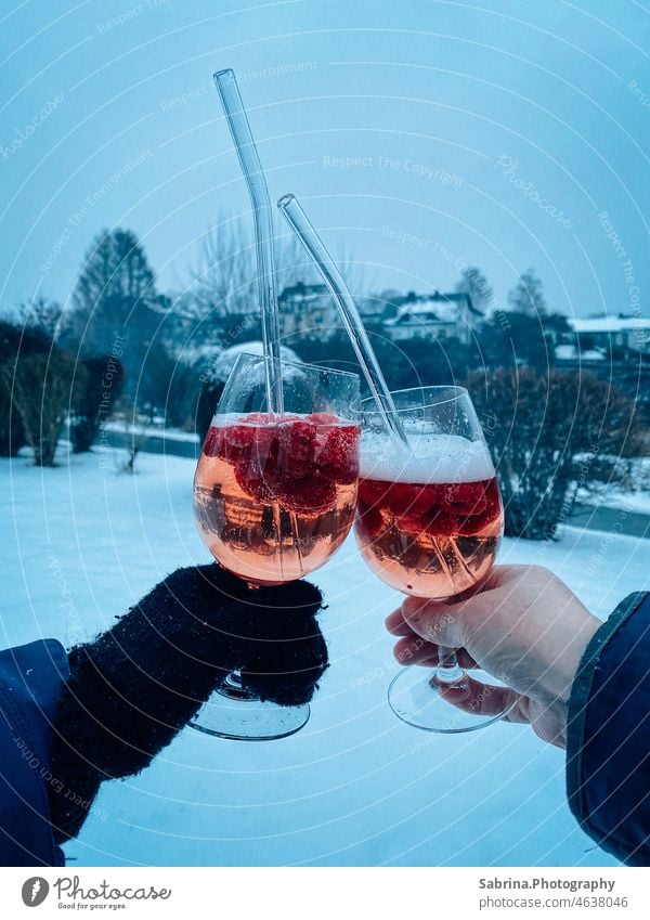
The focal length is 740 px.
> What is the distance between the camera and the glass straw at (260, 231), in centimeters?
36.1 cm
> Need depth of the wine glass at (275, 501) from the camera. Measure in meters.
0.365 m
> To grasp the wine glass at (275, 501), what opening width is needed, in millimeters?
82 mm
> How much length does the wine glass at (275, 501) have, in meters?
0.191 m
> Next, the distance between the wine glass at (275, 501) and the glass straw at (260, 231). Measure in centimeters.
13.1 cm
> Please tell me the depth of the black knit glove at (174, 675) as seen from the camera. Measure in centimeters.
41.2 cm
